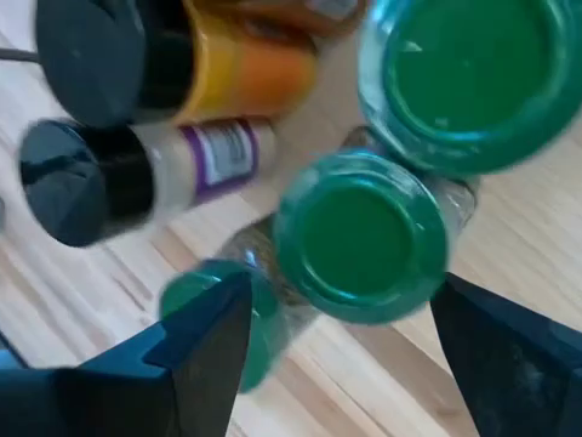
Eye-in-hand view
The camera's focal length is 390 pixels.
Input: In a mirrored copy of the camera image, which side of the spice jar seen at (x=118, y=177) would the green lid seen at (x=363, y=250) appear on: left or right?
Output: Left
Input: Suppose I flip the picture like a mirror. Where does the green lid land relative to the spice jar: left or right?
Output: Left
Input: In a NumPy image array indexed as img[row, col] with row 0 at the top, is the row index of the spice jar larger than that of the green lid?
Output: No
